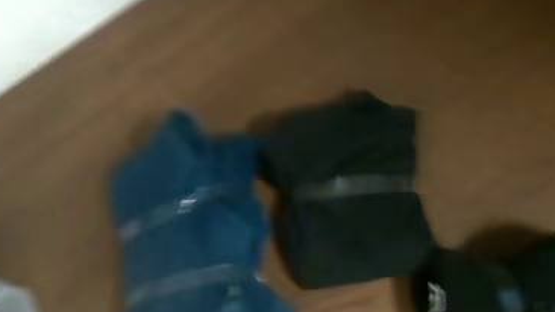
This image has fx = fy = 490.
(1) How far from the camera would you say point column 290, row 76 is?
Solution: 0.486 metres
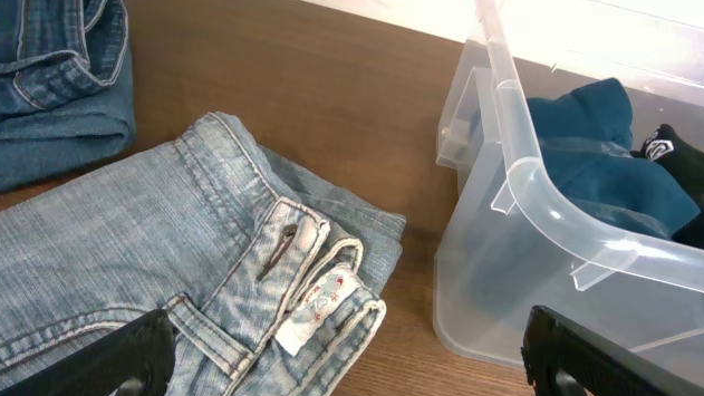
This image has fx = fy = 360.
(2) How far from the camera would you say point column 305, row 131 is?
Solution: 0.331 metres
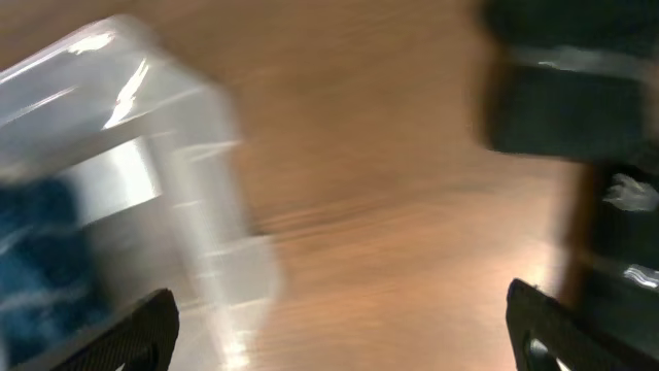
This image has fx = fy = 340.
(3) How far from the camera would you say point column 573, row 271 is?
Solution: 0.291 metres
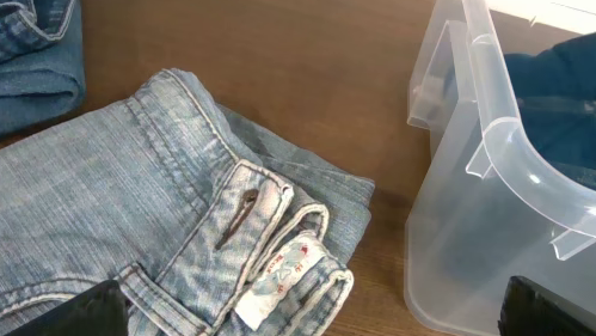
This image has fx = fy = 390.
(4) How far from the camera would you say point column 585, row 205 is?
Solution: 0.106 metres
